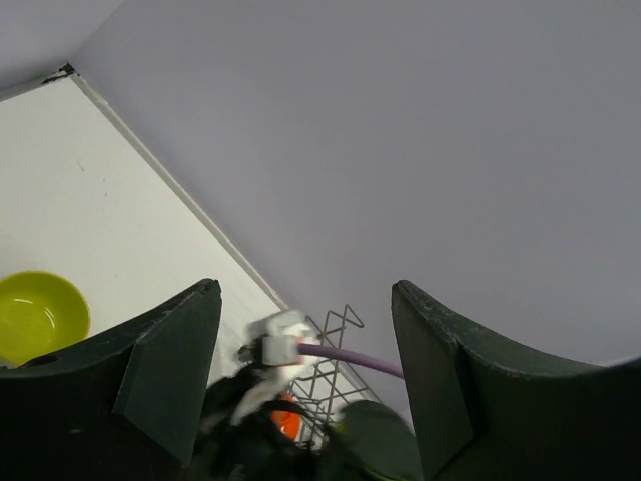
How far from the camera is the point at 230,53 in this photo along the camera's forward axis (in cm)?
63.9

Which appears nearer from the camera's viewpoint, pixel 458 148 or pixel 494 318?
pixel 458 148

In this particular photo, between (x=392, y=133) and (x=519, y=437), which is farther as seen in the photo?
(x=392, y=133)

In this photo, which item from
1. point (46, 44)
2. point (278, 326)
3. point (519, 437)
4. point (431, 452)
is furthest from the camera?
point (46, 44)

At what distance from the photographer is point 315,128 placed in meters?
0.69

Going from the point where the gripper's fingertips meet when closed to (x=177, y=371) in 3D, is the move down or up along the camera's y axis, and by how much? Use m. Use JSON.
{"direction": "down", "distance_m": 0.018}

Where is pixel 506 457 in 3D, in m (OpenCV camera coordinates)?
(0.031, 0.036, 0.067)

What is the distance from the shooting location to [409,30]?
580mm

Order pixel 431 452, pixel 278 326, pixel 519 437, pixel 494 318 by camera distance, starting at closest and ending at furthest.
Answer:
pixel 519 437, pixel 431 452, pixel 278 326, pixel 494 318

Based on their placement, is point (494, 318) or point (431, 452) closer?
point (431, 452)

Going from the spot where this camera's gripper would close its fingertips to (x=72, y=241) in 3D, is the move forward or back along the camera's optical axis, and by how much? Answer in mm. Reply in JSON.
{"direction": "forward", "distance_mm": 409}

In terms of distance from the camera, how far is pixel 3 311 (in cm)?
44.5

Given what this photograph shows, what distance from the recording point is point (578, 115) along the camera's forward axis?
614 millimetres

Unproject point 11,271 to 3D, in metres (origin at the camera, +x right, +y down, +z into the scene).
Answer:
(-0.385, 0.031, 0.479)

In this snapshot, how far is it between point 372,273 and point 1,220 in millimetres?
647

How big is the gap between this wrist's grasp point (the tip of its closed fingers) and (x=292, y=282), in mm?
774

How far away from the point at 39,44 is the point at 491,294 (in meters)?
0.92

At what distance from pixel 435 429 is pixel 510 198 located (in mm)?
708

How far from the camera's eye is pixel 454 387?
0.09m

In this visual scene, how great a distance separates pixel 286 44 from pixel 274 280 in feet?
1.66

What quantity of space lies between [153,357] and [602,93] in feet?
2.39

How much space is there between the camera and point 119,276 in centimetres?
60.3

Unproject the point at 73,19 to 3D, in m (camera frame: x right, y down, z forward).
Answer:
(-0.354, -0.321, 0.550)

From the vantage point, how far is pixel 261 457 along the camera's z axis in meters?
0.27

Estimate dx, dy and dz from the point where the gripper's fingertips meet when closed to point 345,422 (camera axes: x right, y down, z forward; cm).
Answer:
(1.9, 9.5, 9.6)

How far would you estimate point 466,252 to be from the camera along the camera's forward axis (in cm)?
80.4

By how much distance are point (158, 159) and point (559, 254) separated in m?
0.82
